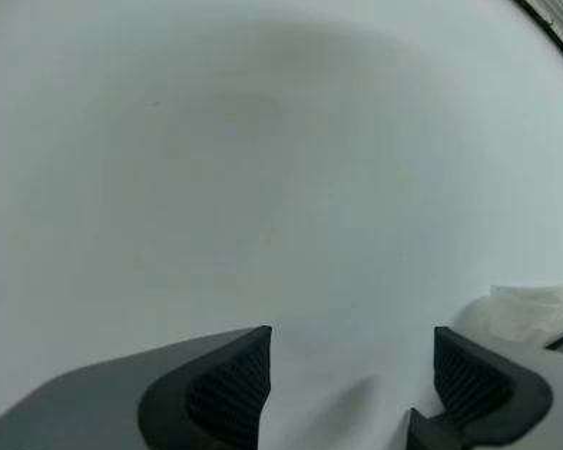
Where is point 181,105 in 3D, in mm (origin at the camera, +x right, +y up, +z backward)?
(-67, 73, -130)

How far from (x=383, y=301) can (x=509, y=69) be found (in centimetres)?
39.0

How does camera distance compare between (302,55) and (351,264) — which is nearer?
(351,264)

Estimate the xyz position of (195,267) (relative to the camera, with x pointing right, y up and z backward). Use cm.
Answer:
(-4.5, -2.1, -11.5)

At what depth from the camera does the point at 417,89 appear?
142 mm

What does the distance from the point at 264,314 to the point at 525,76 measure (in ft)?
1.62

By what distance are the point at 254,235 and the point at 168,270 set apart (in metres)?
0.05

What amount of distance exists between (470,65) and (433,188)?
0.20m

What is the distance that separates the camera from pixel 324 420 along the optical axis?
0.339ft

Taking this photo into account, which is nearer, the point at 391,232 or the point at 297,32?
the point at 391,232

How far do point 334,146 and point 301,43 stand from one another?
0.10 meters

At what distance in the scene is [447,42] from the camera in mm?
160

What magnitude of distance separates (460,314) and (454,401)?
0.09m

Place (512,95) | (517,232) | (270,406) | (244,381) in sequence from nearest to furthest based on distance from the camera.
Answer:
(244,381), (270,406), (517,232), (512,95)

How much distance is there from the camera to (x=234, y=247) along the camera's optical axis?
0.12 m

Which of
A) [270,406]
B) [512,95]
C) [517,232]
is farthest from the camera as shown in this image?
[512,95]

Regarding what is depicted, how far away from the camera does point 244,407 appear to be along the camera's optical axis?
0.07 metres

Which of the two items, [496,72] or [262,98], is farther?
[496,72]

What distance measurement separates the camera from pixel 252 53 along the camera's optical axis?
13.8 cm

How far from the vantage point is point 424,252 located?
120mm

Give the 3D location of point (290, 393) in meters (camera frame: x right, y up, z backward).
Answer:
(-0.001, -0.094, -0.106)

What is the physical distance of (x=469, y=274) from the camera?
4.65 inches

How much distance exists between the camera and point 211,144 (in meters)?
0.13
